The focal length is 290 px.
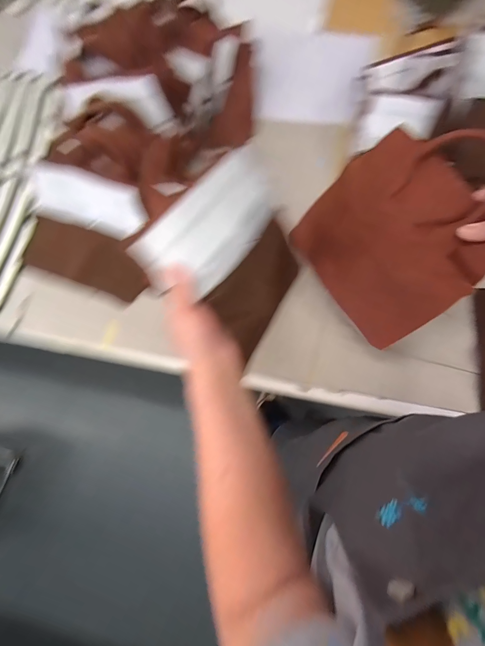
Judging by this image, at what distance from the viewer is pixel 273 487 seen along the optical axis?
264 mm

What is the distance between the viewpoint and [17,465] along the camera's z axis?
1.259 m

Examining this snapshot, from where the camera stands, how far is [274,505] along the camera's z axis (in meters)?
0.255

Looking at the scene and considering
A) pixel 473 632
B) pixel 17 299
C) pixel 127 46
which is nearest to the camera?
pixel 473 632

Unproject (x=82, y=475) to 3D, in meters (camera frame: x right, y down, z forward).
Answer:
(-0.753, 0.722, 1.359)

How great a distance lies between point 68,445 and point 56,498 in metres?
0.246

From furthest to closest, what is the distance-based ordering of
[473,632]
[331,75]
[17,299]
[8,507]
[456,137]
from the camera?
1. [8,507]
2. [331,75]
3. [17,299]
4. [456,137]
5. [473,632]

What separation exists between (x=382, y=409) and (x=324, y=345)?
146mm

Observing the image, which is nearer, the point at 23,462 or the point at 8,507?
the point at 8,507

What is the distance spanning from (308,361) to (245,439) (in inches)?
10.40

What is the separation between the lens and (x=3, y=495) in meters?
1.164

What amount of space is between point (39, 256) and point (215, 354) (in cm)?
52.2

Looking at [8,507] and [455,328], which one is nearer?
[455,328]

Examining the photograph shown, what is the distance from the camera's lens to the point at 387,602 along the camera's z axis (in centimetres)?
15.0

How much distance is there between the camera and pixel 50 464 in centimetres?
133.1

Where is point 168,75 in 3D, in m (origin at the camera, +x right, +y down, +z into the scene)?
(-0.135, -0.456, 0.530)

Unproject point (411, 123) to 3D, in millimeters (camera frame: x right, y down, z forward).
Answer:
(321, -378, 547)

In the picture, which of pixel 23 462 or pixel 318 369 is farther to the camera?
pixel 23 462

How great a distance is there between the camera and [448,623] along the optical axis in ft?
0.470

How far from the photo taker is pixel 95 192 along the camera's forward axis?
0.486 meters

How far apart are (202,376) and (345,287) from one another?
0.273 m

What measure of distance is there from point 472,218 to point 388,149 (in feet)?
0.462

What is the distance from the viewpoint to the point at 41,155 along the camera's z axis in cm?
49.1
